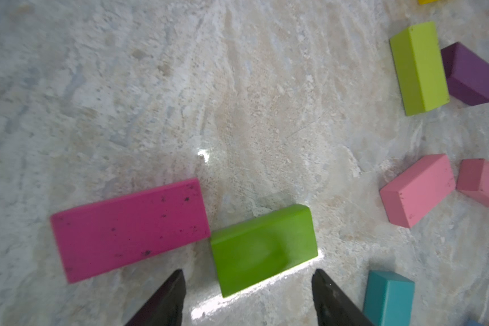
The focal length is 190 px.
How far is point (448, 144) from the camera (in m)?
0.17
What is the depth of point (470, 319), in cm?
18.7
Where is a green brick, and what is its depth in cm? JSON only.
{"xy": [262, 249], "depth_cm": 10.3}
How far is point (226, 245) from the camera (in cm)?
9.7
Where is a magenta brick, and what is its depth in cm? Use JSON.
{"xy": [128, 228], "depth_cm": 8.5}
